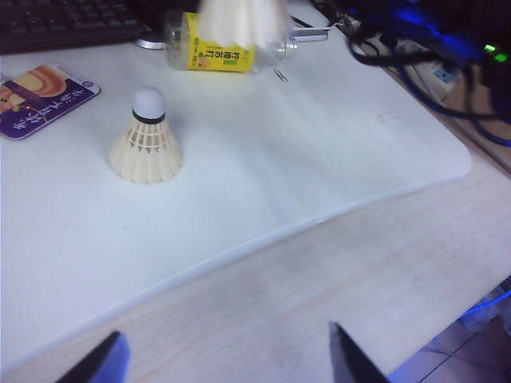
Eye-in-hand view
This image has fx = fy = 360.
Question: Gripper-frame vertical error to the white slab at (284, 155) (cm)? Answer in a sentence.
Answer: The TCP, moving up or down in the end effector's frame to center on the white slab at (284, 155), needs to go 8.4 cm down.

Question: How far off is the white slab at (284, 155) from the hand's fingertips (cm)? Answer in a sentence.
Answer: The distance from the fingertips to the white slab at (284, 155) is 33.0 cm.

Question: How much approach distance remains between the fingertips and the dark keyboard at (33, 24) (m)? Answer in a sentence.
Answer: To be level with the dark keyboard at (33, 24), the gripper must still advance 0.371 m.

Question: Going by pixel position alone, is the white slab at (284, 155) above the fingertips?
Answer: Yes.

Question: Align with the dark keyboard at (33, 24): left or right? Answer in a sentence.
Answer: The dark keyboard at (33, 24) is positioned to the gripper's left.

